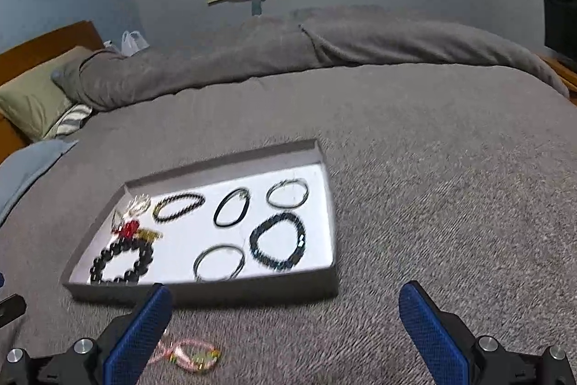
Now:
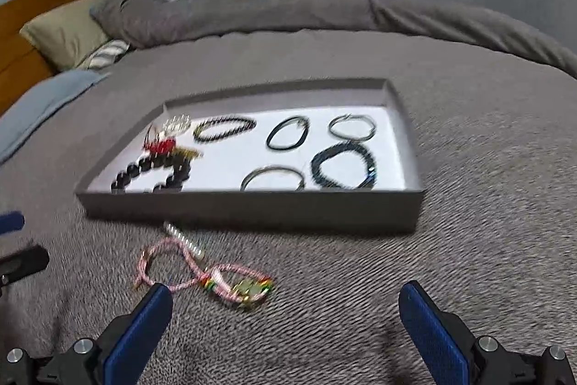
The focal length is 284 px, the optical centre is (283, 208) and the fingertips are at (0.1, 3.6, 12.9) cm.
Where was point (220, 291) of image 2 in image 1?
[181, 363]
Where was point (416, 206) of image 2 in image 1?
[334, 275]
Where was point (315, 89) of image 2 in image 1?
[255, 158]
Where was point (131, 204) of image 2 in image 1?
[110, 293]
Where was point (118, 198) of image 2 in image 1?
[98, 288]
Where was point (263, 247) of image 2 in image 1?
[213, 322]
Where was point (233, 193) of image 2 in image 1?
[186, 283]
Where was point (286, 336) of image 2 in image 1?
out of view
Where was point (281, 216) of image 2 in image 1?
[225, 297]
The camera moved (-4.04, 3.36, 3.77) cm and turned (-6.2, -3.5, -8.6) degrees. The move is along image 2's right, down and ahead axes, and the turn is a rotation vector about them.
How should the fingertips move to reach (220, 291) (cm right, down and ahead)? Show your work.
Same point in image 1: (181, 363)
Lens distortion: too large to triangulate
Depth by eye ≈ 15.2 cm
Right of the camera ≈ -3.5 cm
Down from the camera ≈ 4.7 cm
Offset = (right, down, depth) − fingertips = (-3.5, 4.7, 15.2) − (0.1, 3.6, 12.9) = (-3.6, 1.1, 2.3) cm
If I closed now, would that point be between the fingertips? no
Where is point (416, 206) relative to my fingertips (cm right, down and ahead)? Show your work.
Same point in image 1: (334, 275)
Lens distortion: too large to triangulate
Depth by eye ≈ 15.3 cm
Right of the camera ≈ 7.8 cm
Down from the camera ≈ -0.1 cm
Offset = (right, down, depth) − fingertips = (7.8, -0.1, 15.3) − (0.1, 3.6, 12.9) = (7.7, -3.7, 2.4) cm
If I closed now, would that point be between the fingertips? no
